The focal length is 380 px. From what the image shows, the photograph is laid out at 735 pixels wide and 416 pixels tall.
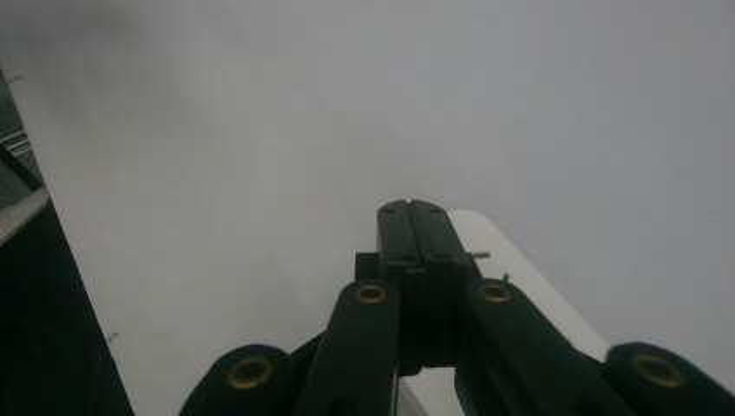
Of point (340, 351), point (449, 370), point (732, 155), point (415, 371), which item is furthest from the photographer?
point (732, 155)

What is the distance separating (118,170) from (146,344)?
101mm

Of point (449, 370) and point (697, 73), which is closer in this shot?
point (449, 370)

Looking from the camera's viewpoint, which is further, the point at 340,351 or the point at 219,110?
the point at 219,110

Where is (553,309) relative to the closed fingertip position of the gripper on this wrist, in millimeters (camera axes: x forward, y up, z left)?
(27, -29, -61)

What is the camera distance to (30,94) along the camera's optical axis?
0.780 feet

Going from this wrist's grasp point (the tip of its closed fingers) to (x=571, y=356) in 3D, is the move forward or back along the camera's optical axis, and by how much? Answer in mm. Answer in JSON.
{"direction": "back", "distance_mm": 57}

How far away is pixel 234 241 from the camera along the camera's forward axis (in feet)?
0.621

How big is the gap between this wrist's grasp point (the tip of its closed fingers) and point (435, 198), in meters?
0.092

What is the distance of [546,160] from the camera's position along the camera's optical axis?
0.684ft

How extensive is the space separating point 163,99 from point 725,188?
32.4 cm

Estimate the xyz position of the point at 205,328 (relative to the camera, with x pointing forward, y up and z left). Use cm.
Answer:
(17.0, -5.4, 7.3)

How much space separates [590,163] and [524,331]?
0.182 m

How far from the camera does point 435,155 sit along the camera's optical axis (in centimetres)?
21.1

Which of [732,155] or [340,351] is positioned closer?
[340,351]

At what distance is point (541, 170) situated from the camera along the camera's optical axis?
20.6 centimetres

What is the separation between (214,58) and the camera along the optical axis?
0.820ft

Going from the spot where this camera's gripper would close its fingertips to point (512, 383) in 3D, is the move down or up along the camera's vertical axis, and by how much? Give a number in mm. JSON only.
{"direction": "down", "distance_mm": 17}

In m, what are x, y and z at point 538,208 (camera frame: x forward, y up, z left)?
(0.195, 0.000, -0.090)

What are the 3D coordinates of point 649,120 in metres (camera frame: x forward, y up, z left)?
(0.219, 0.052, -0.167)

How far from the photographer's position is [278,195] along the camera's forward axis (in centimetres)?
20.1

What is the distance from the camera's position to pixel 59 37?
0.262m

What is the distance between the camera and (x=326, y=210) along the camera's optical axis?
7.73 inches

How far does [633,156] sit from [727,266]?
0.068 m

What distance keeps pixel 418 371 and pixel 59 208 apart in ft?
0.705

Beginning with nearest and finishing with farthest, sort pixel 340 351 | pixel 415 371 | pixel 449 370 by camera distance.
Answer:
pixel 340 351
pixel 415 371
pixel 449 370

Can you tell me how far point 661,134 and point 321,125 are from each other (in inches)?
7.74
